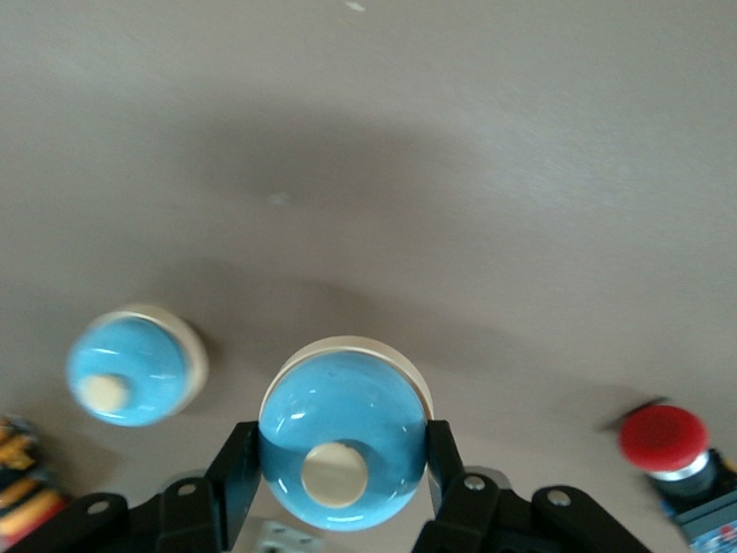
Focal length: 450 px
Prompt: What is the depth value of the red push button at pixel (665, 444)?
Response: Around 20.8cm.

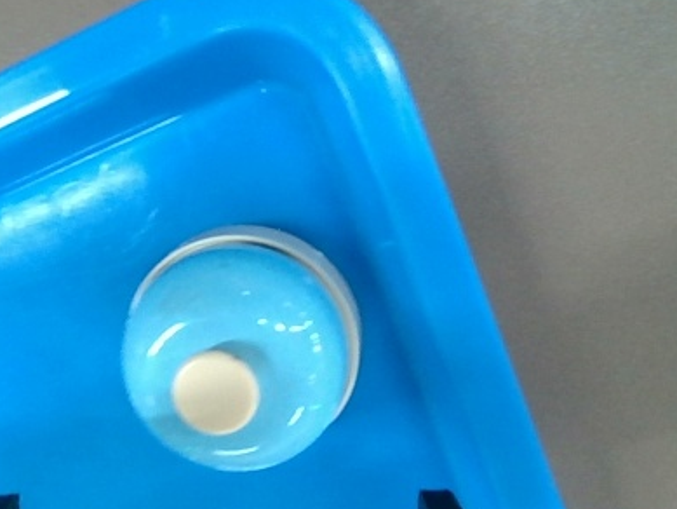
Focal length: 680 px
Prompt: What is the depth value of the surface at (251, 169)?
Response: Around 18.2cm.

